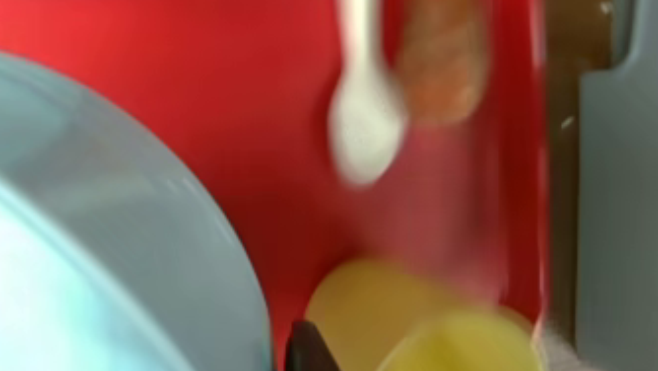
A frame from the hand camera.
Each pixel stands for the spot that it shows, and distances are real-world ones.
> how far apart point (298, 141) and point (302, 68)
I get 3.2 cm.
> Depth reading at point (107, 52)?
24.0 cm, roughly.
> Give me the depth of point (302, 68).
Depth: 27.1 cm.
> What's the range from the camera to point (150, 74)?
I'd estimate 24.8 cm.
